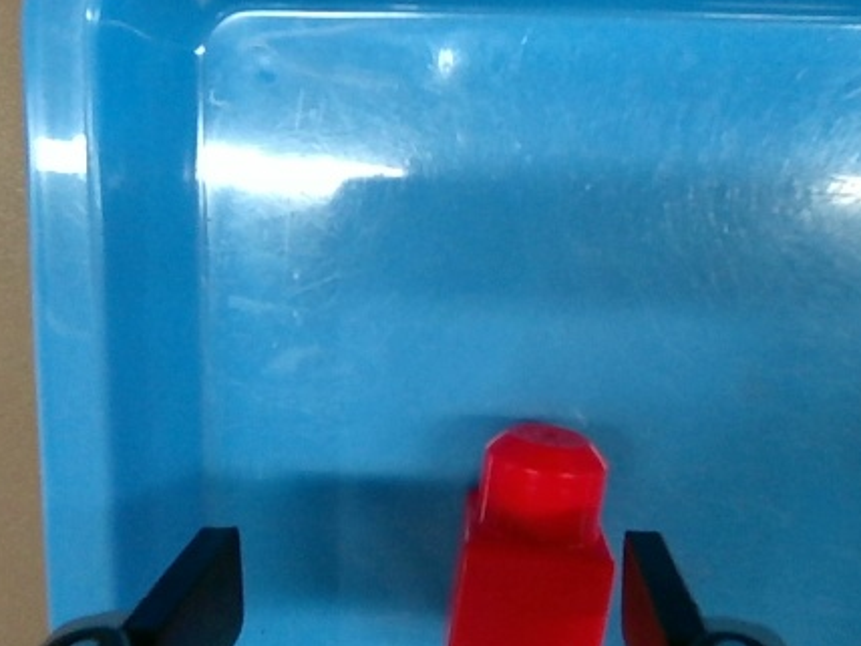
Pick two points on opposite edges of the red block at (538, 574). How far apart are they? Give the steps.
True span ~ 3.1 cm
Edge pixels: (457, 562), (612, 586)
Span in pixels = sqrt((612 - 457)**2 + (586 - 562)**2) = 157 px
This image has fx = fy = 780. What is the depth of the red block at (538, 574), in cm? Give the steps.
Distance = focal length * true span / span in pixels = 780 * 3.1 / 157 = 15.4 cm
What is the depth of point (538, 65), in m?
0.171
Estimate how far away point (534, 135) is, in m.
0.173
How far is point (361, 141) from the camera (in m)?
0.173
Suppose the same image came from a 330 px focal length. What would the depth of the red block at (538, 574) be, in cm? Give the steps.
Distance = focal length * true span / span in pixels = 330 * 3.1 / 157 = 6.5 cm
